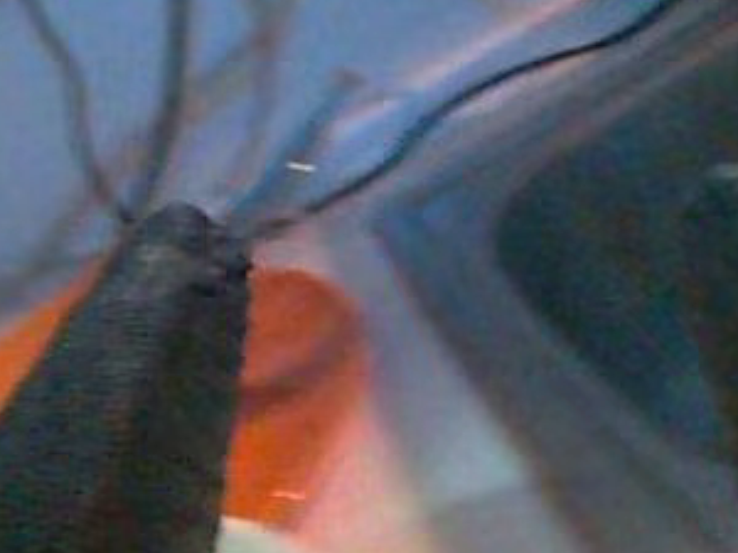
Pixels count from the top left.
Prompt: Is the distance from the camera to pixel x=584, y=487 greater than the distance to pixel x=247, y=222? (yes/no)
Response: No.

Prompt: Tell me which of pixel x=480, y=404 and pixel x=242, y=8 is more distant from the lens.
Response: Pixel x=242, y=8.

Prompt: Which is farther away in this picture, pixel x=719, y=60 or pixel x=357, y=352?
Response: Pixel x=719, y=60.

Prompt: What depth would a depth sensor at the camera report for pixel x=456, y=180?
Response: ~0.521 m.

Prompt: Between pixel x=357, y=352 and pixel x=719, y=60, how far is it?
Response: ~0.266 m.

